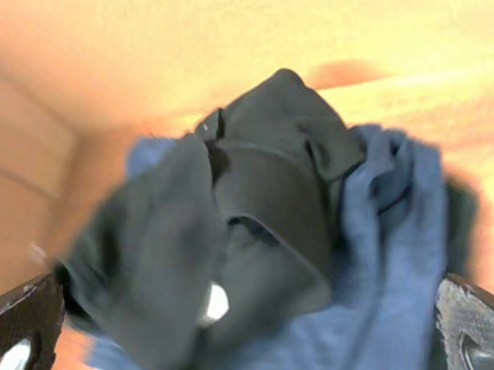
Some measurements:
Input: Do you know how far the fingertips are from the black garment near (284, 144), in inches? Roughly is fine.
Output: It's 7 in.
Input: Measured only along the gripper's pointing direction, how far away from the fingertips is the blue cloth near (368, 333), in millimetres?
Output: 94 mm ahead.
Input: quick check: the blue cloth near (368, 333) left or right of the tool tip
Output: Right!
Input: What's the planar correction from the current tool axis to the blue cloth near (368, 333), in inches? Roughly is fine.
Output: You'd move 3 in to the right and 5 in down.
